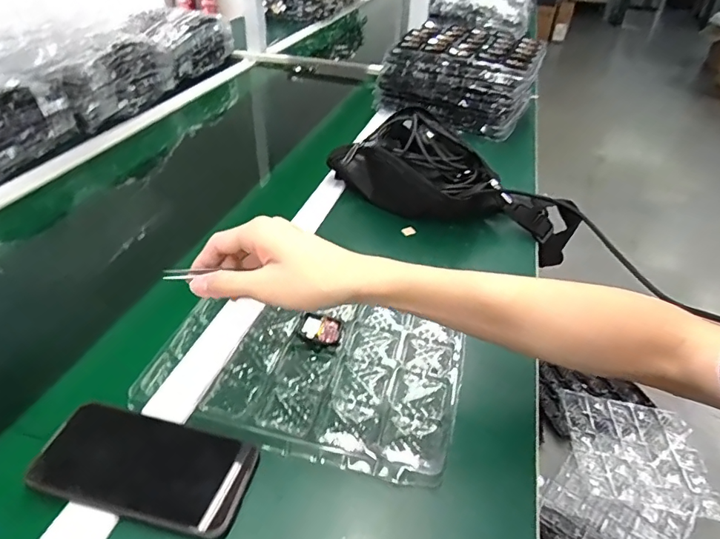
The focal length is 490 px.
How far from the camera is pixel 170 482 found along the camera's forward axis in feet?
1.199

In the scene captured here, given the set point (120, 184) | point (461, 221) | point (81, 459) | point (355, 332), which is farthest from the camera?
point (120, 184)

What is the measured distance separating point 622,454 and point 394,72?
1.043m

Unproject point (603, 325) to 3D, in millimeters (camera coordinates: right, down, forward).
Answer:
(188, 43, 376)

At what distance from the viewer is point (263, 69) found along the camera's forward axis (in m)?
1.386

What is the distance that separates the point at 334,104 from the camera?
141.4cm

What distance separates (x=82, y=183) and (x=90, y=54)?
0.757 ft

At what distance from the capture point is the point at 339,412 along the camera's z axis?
0.437 meters

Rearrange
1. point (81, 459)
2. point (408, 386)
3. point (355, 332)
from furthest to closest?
point (355, 332) → point (408, 386) → point (81, 459)

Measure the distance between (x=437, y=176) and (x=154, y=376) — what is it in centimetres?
45.1

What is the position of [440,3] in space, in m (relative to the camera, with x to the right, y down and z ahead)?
(0.273, -0.908, 1.656)

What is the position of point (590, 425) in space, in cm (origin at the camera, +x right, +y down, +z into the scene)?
(58.5, 39.6, 123.3)

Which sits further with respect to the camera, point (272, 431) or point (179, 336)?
point (179, 336)

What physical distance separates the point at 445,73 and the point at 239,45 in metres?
0.733

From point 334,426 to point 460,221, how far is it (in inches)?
14.85

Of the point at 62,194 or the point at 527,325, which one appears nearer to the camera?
the point at 527,325

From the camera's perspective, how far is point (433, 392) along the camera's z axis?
1.501 feet

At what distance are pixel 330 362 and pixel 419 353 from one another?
0.302ft

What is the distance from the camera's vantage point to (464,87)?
938mm

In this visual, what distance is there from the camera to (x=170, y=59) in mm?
1083

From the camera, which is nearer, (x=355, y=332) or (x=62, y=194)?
(x=355, y=332)

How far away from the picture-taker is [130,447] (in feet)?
1.261

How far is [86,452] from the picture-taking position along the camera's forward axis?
1.225ft
